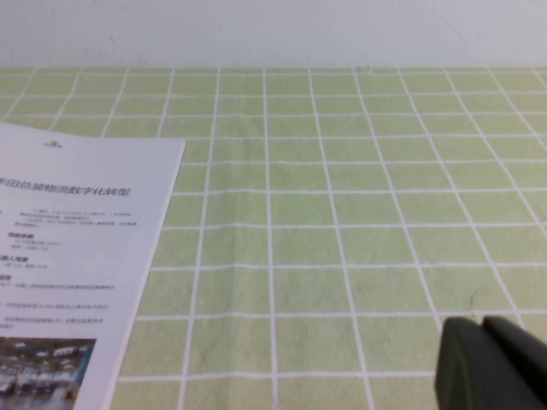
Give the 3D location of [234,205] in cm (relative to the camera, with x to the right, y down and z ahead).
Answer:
(-2.8, -0.8, 39.0)

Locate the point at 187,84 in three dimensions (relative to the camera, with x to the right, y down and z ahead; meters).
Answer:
(-0.087, -0.137, 0.539)

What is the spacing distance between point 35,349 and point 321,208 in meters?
0.21

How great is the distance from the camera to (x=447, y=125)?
488 millimetres

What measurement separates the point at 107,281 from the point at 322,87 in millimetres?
317

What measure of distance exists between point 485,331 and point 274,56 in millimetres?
506

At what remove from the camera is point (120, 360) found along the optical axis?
286 mm

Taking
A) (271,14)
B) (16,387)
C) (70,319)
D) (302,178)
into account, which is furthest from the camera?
(271,14)

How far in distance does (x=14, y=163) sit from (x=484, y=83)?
0.46 m

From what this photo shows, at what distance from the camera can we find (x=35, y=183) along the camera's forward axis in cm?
40.3

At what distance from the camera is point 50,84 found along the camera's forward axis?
1.746ft

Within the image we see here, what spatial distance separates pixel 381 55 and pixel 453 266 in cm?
30.9

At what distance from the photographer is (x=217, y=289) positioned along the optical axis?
326mm

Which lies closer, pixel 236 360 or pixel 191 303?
pixel 236 360

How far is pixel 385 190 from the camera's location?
1.344ft

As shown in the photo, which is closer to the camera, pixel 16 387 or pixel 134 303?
pixel 16 387

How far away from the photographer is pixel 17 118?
481 mm

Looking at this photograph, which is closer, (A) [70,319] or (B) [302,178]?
(A) [70,319]

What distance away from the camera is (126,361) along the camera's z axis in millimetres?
286

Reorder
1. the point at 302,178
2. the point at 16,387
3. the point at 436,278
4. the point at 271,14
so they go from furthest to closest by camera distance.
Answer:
the point at 271,14, the point at 302,178, the point at 436,278, the point at 16,387

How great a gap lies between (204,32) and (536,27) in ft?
1.16

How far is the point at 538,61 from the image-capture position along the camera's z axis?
22.93 inches

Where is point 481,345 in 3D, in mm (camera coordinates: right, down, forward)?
(40, 25, 99)
